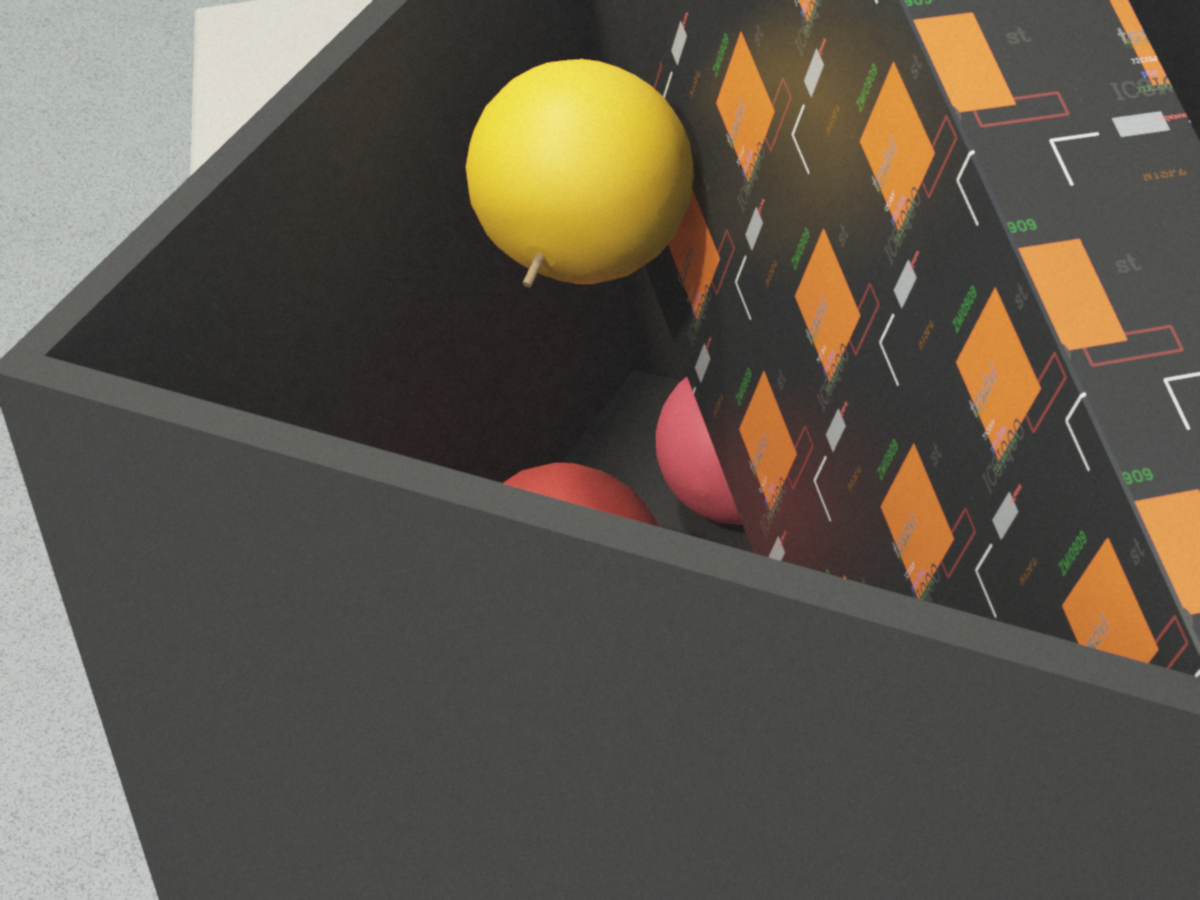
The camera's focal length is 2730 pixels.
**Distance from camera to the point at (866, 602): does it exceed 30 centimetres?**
Yes

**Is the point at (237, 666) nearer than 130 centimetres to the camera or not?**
Yes

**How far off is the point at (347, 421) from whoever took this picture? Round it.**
84 centimetres

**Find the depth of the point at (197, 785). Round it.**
77 centimetres

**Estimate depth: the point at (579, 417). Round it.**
98 centimetres

